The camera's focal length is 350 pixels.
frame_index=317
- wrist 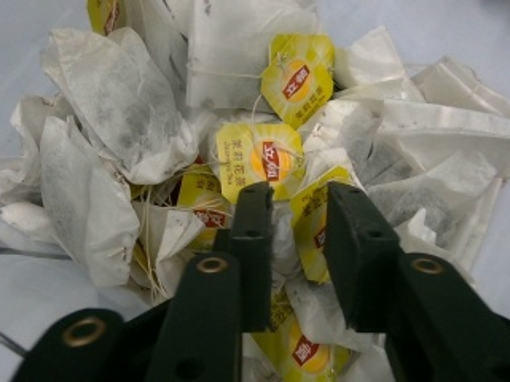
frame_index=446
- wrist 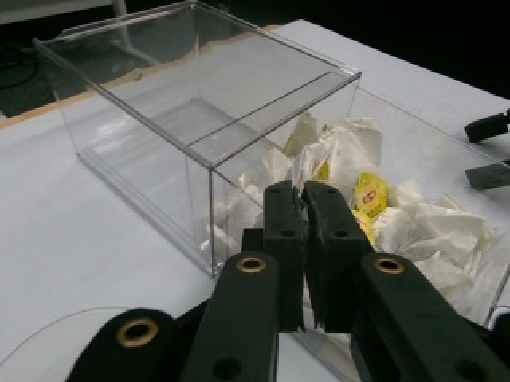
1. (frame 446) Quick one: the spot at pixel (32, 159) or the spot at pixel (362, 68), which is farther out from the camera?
spot at pixel (362, 68)
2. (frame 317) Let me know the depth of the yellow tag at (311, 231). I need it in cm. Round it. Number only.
9
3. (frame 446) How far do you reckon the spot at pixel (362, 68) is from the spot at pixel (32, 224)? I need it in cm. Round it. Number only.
47
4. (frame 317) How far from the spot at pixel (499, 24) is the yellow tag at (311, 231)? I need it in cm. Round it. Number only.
20
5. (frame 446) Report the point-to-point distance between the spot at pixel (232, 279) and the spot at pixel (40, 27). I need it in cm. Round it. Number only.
239
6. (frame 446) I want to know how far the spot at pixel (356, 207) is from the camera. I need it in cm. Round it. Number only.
25
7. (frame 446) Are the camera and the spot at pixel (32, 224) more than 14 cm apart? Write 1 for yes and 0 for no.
1
